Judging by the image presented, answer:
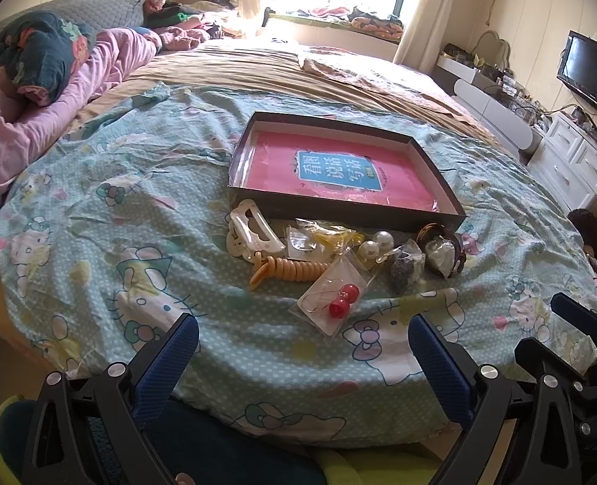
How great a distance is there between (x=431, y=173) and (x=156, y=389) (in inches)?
17.29

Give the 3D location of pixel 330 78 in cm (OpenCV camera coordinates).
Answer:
(10.7, -55.1, 73.5)

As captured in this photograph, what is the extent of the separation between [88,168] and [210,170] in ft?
0.75

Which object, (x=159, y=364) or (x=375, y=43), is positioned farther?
(x=375, y=43)

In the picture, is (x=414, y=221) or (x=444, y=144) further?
(x=444, y=144)

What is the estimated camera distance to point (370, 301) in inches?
8.75

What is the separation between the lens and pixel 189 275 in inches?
8.39

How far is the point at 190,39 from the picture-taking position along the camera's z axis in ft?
3.38

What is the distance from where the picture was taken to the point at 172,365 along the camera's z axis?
8.1 centimetres

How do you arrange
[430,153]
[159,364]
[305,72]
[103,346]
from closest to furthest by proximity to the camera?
[159,364], [103,346], [430,153], [305,72]

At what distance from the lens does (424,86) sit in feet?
3.59

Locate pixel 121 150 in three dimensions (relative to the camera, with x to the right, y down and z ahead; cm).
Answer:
(-30.9, -16.3, 35.2)

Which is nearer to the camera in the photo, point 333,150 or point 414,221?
point 414,221

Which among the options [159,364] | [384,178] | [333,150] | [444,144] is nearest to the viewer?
[159,364]

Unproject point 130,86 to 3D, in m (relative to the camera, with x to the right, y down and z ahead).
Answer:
(-0.564, -0.526, 0.609)

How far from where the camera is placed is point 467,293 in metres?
0.24

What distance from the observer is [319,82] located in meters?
0.72

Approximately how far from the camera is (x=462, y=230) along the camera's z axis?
1.091 feet

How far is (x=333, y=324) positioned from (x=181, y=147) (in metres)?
0.34

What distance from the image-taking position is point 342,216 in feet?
0.93

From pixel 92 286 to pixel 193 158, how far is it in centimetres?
22.6

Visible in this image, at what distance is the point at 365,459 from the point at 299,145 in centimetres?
43.9

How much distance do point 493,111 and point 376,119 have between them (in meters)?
1.65
